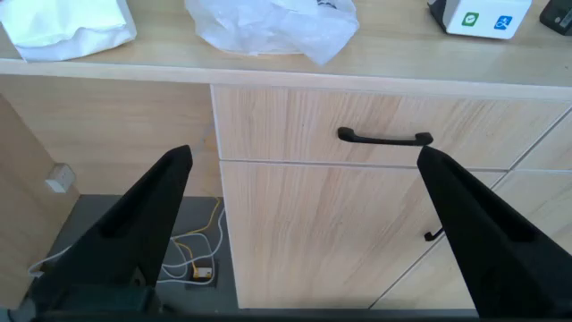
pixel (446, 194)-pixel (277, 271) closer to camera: pixel (446, 194)
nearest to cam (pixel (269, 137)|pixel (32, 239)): pixel (269, 137)
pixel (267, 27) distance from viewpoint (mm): 264
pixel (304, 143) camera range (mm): 402
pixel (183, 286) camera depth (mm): 1097
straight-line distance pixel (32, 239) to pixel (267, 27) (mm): 1240
